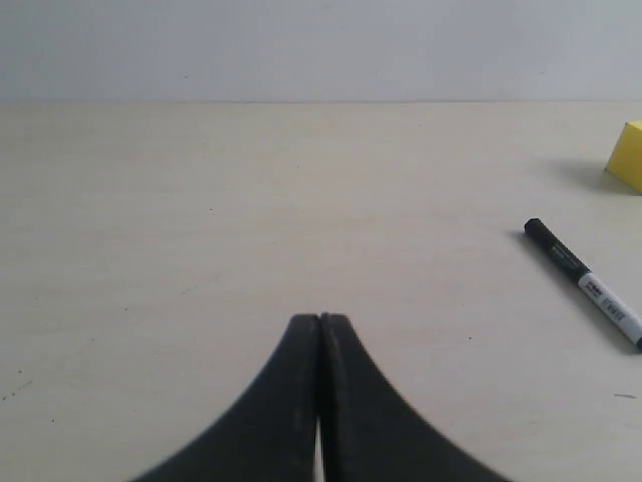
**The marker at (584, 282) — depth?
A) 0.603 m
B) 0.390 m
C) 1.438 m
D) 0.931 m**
B)

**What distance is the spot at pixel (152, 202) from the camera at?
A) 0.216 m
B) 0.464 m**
B)

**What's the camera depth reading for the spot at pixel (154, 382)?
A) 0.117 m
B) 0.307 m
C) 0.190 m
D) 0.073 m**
B)

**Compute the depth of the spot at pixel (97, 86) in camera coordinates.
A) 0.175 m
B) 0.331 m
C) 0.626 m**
C)

